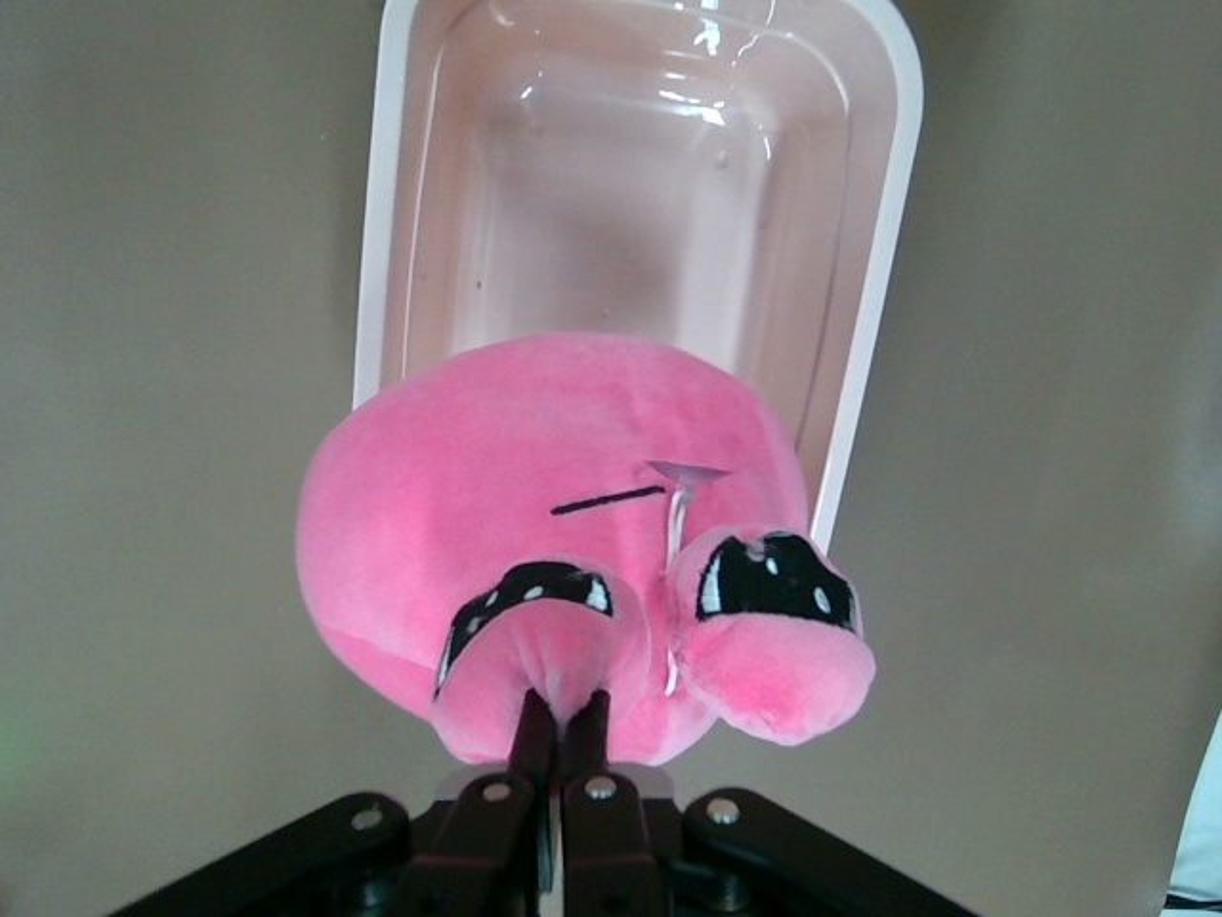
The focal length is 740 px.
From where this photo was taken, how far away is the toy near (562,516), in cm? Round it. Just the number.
20
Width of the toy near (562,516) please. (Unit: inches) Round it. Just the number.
6
